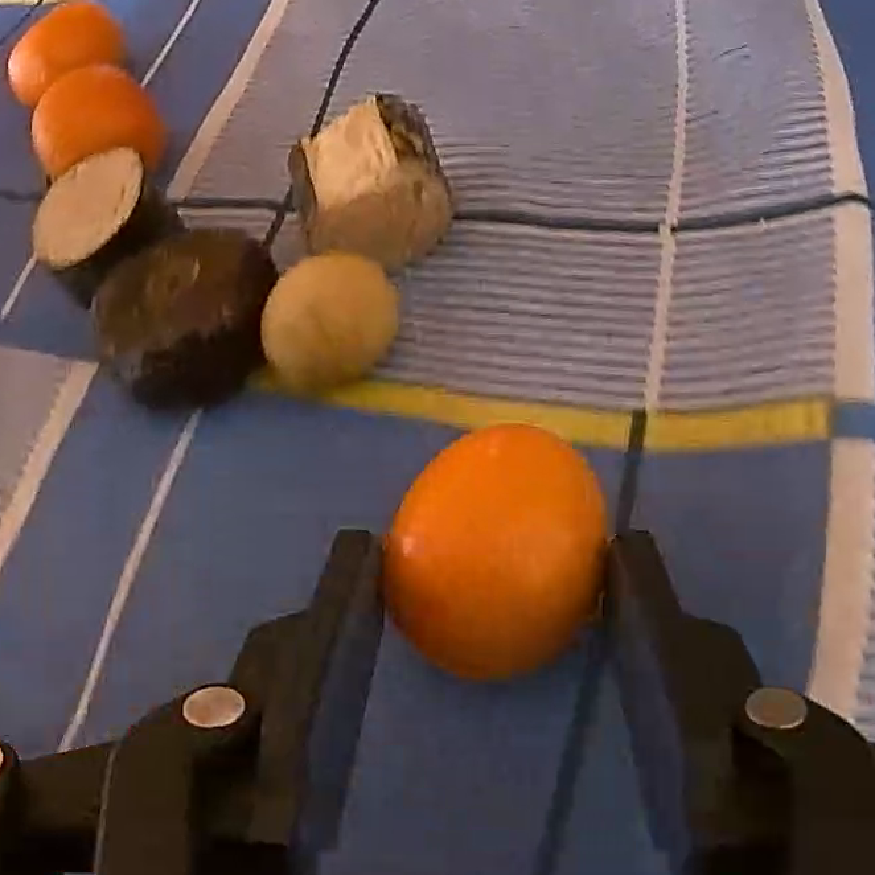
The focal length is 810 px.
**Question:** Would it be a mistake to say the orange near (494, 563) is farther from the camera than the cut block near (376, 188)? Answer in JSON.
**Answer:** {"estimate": "yes"}

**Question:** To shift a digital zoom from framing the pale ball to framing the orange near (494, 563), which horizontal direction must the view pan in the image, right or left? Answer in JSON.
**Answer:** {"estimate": "right"}

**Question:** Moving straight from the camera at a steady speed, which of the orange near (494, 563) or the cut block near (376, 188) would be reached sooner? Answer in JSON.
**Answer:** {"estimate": "the orange"}

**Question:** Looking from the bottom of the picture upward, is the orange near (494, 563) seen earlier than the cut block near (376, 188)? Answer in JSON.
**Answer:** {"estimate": "yes"}

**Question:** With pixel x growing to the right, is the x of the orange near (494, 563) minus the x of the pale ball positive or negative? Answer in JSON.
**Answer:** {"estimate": "positive"}

